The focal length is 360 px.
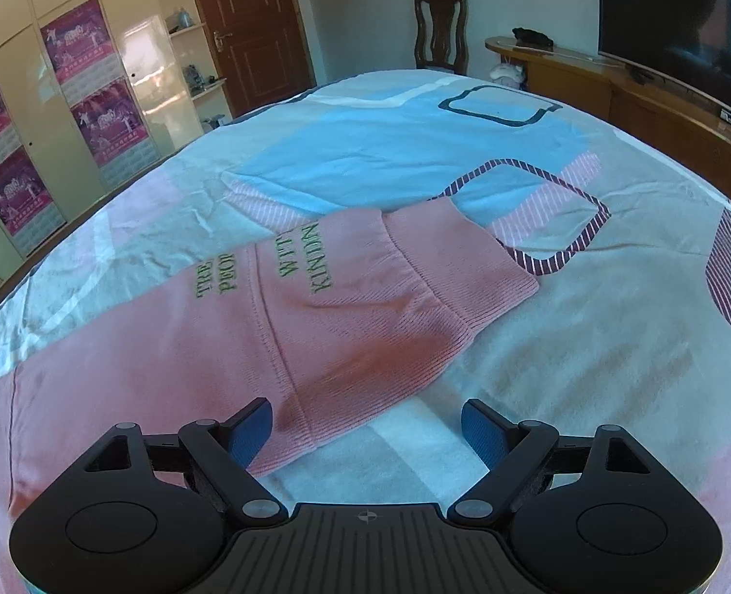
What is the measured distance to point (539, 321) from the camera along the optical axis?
0.576ft

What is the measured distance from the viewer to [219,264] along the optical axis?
24.7cm

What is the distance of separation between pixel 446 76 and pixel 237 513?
1.744ft

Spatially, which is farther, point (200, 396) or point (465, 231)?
point (465, 231)

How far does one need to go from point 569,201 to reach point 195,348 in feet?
0.895

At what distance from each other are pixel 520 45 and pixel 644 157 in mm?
1491

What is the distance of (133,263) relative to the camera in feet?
0.933

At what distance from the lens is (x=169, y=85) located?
177.7 centimetres

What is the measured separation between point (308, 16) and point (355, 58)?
665 millimetres

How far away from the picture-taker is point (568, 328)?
0.169m

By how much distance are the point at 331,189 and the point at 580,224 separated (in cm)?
19.2

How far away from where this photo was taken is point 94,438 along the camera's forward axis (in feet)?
0.560

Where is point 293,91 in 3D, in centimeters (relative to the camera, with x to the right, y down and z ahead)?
(-63.4, -183.0, 280.9)

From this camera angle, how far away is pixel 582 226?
0.211 metres

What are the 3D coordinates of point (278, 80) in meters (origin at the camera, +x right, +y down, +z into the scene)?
(-0.744, -1.861, 2.652)

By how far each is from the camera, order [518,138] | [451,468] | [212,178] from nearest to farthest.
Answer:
1. [451,468]
2. [518,138]
3. [212,178]

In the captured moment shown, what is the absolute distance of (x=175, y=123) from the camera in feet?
6.402

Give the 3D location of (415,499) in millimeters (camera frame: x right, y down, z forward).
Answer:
(21, 83, 133)

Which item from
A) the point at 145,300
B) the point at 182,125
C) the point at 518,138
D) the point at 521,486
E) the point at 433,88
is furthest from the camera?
the point at 182,125

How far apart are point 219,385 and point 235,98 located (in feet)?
9.844

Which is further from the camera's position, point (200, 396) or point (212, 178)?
point (212, 178)

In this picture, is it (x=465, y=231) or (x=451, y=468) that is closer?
(x=451, y=468)

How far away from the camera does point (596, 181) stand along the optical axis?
237 mm
